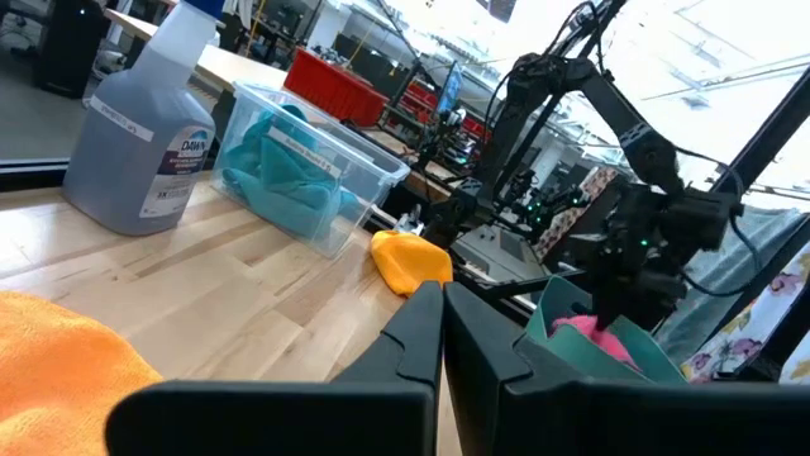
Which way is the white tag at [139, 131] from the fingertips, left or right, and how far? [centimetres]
Left: 24.5 cm.
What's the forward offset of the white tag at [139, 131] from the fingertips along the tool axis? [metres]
About 0.265 m.
